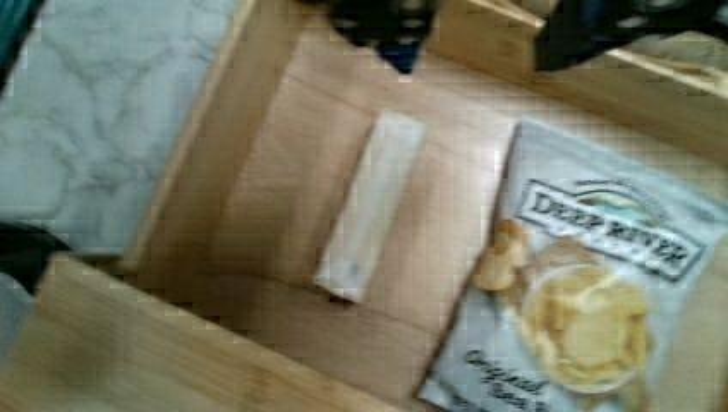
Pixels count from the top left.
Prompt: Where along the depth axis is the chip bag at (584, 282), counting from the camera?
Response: 29.6 cm

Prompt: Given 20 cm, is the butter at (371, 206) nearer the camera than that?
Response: nope

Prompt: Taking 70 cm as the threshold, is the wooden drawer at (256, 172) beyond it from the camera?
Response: nope

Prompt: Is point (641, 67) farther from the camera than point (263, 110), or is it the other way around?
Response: point (263, 110)

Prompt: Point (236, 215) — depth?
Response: 35.6 cm

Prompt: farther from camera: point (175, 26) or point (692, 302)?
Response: point (175, 26)

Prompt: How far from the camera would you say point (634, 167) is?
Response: 32.3 cm

